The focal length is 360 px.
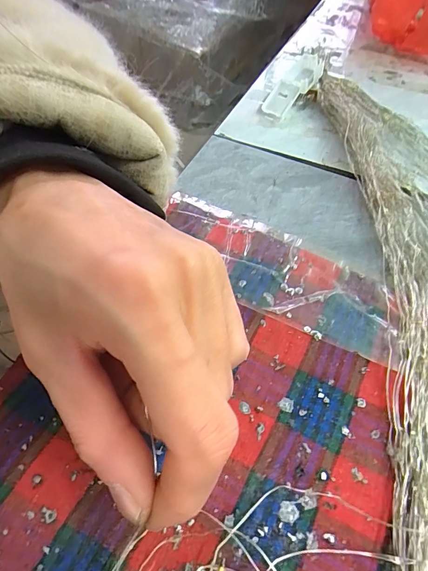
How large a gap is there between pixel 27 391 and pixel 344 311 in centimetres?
14.7

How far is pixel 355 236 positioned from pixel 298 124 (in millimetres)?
111

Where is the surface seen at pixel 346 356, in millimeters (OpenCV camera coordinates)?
(60, 32, 163)

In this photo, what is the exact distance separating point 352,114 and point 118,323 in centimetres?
22.7

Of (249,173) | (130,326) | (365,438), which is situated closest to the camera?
(130,326)

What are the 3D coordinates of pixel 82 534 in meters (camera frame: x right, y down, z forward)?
(-0.046, 0.087, 0.127)

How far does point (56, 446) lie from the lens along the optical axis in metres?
0.14

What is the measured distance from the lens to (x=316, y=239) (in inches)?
8.03

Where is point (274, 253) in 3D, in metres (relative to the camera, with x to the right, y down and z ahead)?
(0.032, -0.017, 0.194)

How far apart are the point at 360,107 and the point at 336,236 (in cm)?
9.8

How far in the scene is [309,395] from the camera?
154 millimetres

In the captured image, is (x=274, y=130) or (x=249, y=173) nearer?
(x=249, y=173)

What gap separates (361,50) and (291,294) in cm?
27.1

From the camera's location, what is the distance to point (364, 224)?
0.21 metres

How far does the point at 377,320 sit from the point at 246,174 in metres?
0.12

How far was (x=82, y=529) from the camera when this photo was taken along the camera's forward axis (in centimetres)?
12.8

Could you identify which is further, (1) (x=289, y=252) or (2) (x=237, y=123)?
(2) (x=237, y=123)

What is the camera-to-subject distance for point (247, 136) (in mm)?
259

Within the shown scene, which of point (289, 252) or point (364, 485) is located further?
point (289, 252)

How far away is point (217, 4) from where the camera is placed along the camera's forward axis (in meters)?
1.34

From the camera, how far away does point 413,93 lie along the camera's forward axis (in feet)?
0.94

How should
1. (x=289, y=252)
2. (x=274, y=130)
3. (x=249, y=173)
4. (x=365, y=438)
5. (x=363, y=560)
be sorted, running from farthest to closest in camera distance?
(x=274, y=130) → (x=249, y=173) → (x=289, y=252) → (x=365, y=438) → (x=363, y=560)

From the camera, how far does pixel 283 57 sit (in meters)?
0.32
